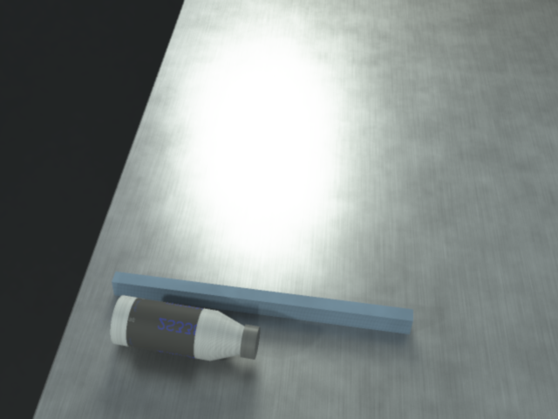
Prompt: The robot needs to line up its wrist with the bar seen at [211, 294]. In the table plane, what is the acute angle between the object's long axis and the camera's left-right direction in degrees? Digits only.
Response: 7

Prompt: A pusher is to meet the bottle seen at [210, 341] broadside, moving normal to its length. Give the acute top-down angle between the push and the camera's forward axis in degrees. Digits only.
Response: 10

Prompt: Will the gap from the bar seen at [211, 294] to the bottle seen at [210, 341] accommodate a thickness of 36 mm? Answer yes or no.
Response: no

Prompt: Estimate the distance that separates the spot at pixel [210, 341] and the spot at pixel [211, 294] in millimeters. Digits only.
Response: 70

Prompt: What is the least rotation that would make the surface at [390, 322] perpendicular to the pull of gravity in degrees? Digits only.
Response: 89

